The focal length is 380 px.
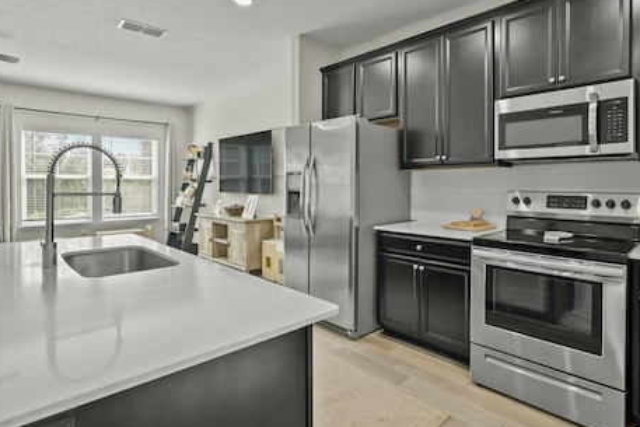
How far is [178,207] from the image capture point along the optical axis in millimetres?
6479

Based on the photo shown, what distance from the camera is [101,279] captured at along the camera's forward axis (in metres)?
1.45

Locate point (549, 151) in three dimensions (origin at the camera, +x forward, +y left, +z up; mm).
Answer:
(2342, -1449, 393)

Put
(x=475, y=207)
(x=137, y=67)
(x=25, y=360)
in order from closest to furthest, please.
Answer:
(x=25, y=360)
(x=475, y=207)
(x=137, y=67)

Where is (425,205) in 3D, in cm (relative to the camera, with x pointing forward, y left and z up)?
(345, -96, 9)

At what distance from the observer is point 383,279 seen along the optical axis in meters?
3.18

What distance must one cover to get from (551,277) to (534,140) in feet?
2.89

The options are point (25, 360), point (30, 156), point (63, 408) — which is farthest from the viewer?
point (30, 156)

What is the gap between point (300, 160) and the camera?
11.4ft

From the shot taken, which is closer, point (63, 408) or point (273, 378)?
point (63, 408)

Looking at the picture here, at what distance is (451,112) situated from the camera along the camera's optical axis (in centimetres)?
288

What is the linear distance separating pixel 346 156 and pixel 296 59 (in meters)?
1.34

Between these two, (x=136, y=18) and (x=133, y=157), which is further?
(x=133, y=157)

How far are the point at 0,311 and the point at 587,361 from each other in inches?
99.4

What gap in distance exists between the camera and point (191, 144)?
7019mm

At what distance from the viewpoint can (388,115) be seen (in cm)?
330

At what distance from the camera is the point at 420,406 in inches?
89.1

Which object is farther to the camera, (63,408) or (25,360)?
(25,360)

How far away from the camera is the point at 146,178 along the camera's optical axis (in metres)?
6.66

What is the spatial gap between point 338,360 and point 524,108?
2168 mm

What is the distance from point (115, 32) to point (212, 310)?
354 centimetres

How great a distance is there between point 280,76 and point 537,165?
137 inches

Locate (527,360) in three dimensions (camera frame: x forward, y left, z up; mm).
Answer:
(2257, -1203, -843)
